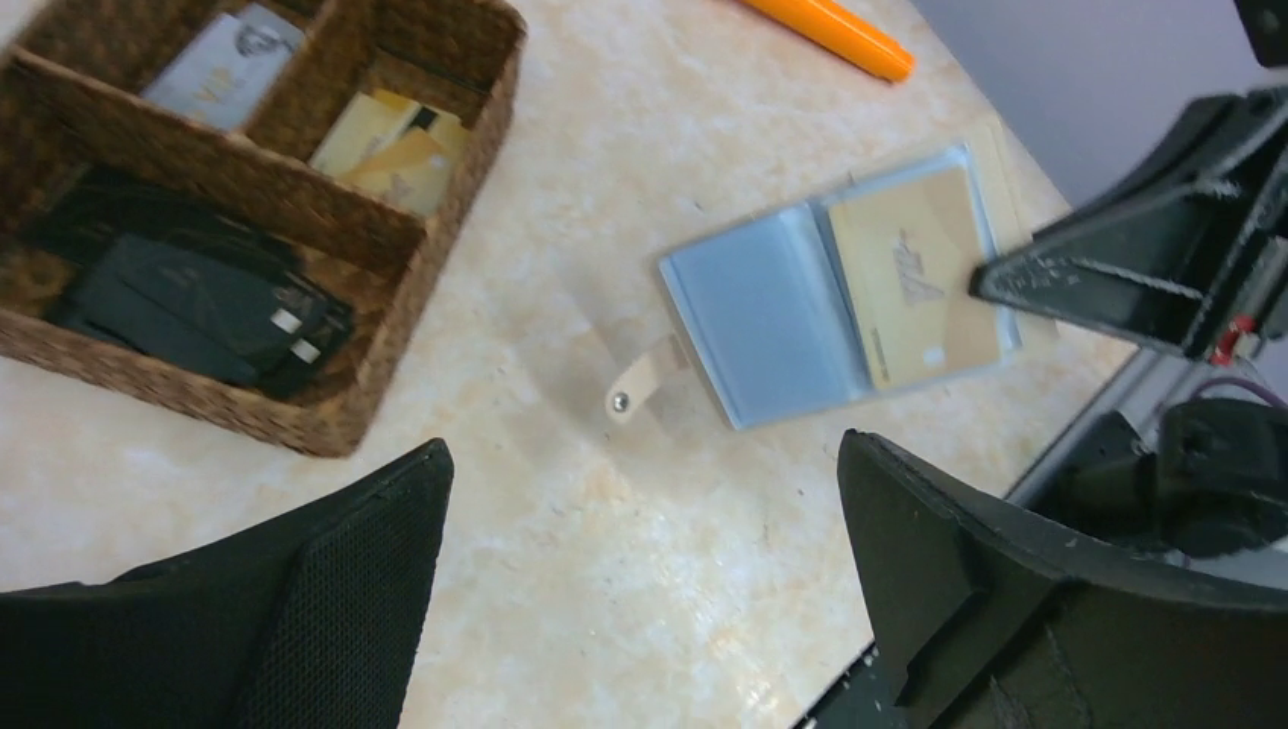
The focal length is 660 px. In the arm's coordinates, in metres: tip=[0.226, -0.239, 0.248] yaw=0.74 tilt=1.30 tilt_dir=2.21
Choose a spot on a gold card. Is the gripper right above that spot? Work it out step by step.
Gold card: pixel (910, 246)
Going straight down, the gripper lands at: (509, 564)
Error right in the picture ≈ 0.125 m
Error up in the picture ≈ 0.108 m
Picture right, in the arm's axes = (cos(yaw), sin(yaw)) = (cos(0.74), sin(0.74)) = (0.738, 0.674)
Picture up, in the arm's axes = (-sin(yaw), cos(yaw)) = (-0.674, 0.738)
Move = error right × picture right + error up × picture up = 0.125 × (0.738, 0.674) + 0.108 × (-0.674, 0.738) = (0.019, 0.164) m
Target = tip + move = (0.226, -0.239) + (0.019, 0.164) = (0.245, -0.075) m
Length of the move = √(0.019² + 0.164²) = 0.165 m
Lined up (within 0.02 m)? 0.165 ≥ 0.02, so no
